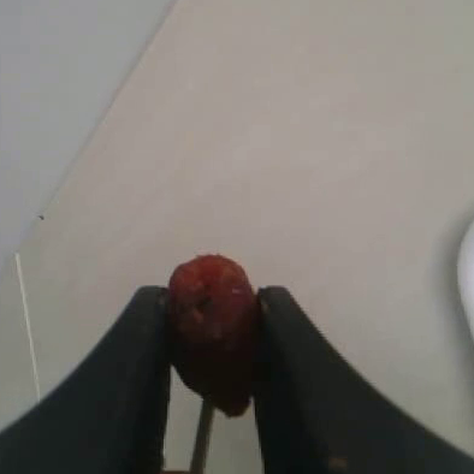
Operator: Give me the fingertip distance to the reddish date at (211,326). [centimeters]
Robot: 1.6 centimeters
